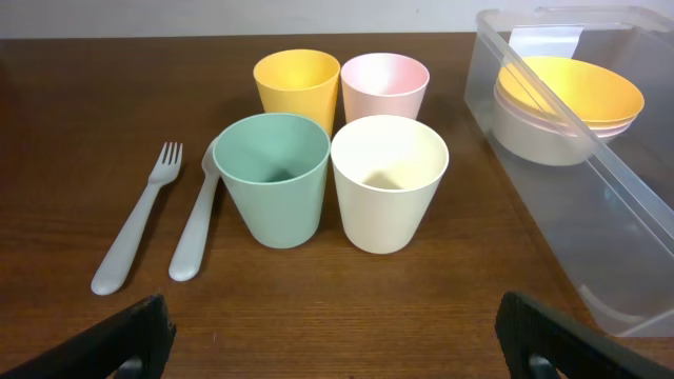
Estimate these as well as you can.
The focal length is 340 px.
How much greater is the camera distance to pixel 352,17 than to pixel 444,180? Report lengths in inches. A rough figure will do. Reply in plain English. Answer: Depth-wise, pixel 352,17 exceeds pixel 444,180 by 9 in.
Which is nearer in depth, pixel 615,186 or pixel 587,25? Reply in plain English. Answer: Between pixel 615,186 and pixel 587,25, the one closer to the camera is pixel 615,186.
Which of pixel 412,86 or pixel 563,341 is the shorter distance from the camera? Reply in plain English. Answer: In the comparison between pixel 412,86 and pixel 563,341, the closer to the camera is pixel 563,341.
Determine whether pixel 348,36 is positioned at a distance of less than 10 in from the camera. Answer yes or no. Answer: no
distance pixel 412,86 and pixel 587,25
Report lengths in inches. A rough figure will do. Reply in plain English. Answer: Straight-line distance, pixel 412,86 to pixel 587,25: 9 in.
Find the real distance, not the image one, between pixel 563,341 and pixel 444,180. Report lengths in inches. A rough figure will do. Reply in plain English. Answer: The real-world distance between pixel 563,341 and pixel 444,180 is approximately 10 in.
